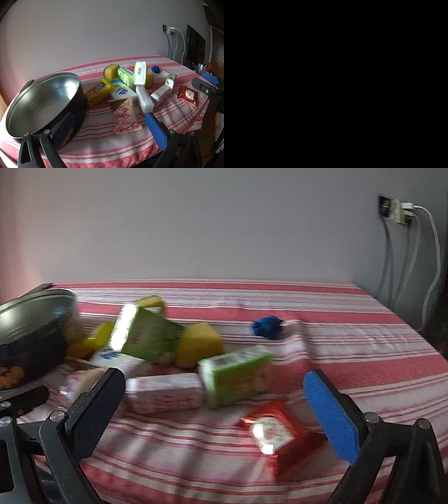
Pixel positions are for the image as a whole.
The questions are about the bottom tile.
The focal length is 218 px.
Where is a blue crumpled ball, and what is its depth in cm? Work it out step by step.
Pixel: (266, 327)
Edge pixels: (264, 338), (270, 316)
Span in pixels = √((270 − 264)² + (338 − 316)²) = 23 px
Actual span ≈ 3.4 cm
Distance from the camera = focal length × actual span / span in pixels = 218 × 3.4 / 23 = 32.2 cm
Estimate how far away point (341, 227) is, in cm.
52.0
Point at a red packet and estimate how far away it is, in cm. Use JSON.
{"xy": [279, 432], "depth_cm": 14.4}
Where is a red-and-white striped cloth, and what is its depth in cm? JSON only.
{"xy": [371, 347], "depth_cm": 27.1}
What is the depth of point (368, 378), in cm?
21.3
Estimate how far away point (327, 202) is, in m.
0.50
